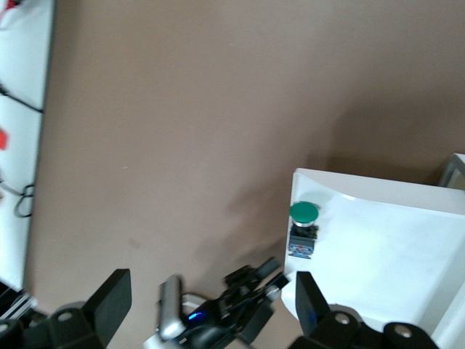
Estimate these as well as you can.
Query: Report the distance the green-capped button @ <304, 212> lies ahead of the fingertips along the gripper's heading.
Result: 211 mm
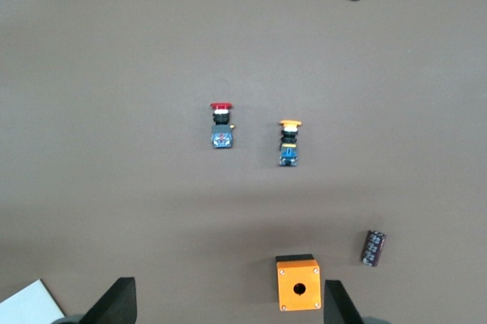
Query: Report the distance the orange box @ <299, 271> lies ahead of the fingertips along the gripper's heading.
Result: 375 mm
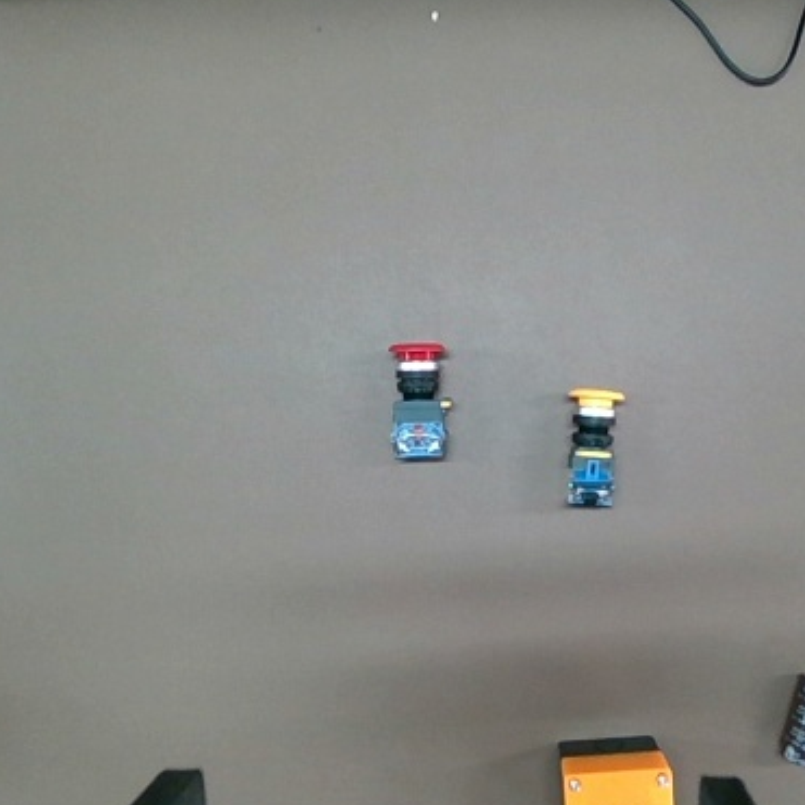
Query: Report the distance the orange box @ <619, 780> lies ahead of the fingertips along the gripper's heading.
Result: 374 mm
